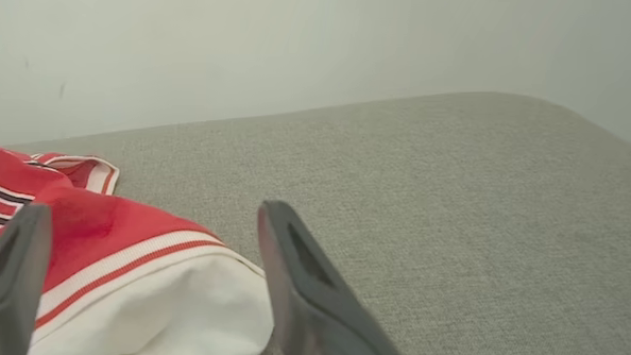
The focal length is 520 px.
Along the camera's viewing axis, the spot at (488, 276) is 28 centimeters out.
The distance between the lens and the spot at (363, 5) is 61 centimeters.
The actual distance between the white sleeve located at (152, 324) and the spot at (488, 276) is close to 17 centimeters.
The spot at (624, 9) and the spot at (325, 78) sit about 33 centimeters from each other.
